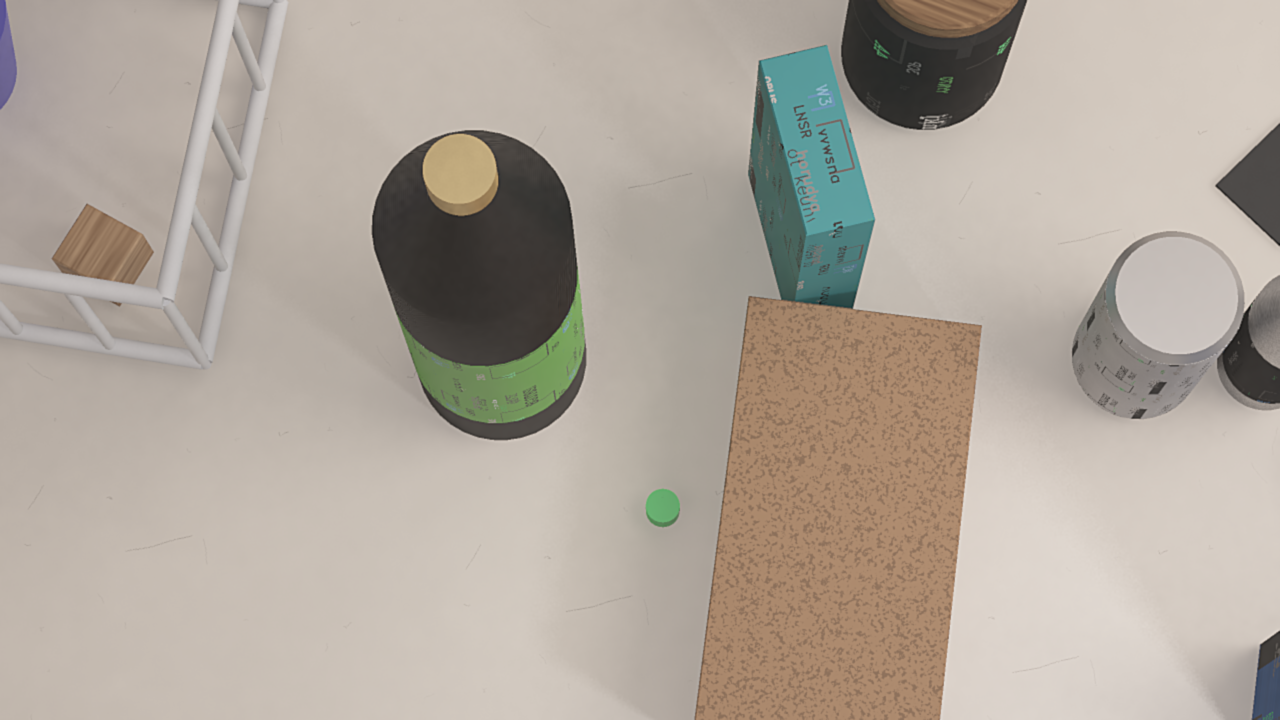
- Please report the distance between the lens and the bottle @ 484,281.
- ~1.2 m
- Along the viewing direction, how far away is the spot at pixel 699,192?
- ~1.5 m
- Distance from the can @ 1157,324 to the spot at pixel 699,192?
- ~0.3 m
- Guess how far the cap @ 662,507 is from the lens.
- ~1.4 m
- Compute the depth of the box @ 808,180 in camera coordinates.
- ~1.3 m
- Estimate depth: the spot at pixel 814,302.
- ~1.4 m
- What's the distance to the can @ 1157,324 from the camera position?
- ~1.3 m
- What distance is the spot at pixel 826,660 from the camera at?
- ~1.3 m
